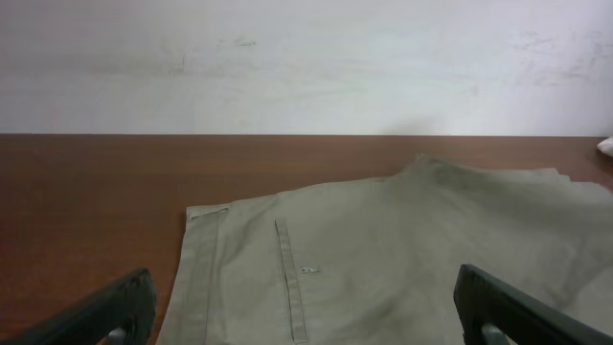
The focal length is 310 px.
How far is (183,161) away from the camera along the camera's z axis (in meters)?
0.523

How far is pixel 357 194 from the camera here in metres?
0.459

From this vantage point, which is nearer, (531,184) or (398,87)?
(531,184)

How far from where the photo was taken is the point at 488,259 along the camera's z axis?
363 mm

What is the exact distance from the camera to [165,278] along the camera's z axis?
1.029ft

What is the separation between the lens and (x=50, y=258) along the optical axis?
33.0 cm

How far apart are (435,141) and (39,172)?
27.54 inches

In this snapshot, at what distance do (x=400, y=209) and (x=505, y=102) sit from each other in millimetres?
417

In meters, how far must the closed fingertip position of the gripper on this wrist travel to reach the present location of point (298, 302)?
0.227

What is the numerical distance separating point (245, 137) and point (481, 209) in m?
0.430

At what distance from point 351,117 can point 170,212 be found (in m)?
0.393

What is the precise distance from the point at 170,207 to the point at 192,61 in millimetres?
289

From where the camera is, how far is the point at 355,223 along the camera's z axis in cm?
40.6

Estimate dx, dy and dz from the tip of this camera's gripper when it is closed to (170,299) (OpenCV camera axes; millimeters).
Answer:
(-130, 86, 198)

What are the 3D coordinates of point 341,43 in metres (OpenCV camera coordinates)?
(0.061, -0.238, 0.568)

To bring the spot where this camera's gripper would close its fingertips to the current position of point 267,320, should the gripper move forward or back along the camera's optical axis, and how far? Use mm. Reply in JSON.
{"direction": "forward", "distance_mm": 190}

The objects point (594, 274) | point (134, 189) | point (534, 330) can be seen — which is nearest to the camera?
point (534, 330)

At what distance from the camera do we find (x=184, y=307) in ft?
0.944

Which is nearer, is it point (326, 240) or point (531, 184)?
point (326, 240)

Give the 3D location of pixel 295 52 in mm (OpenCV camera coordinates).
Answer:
(-23, -222, 568)

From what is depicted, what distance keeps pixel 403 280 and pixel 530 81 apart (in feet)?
1.846

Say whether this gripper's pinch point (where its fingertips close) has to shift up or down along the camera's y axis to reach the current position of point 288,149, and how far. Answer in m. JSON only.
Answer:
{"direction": "up", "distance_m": 0.077}

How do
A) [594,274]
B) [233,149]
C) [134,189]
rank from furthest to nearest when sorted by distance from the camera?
[233,149] → [134,189] → [594,274]

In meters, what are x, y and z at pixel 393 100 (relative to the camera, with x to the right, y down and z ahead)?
(0.172, -0.148, 0.628)

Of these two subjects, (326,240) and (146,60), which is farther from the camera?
(146,60)

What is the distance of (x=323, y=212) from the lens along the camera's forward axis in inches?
16.62

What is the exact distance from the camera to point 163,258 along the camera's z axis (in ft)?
1.108
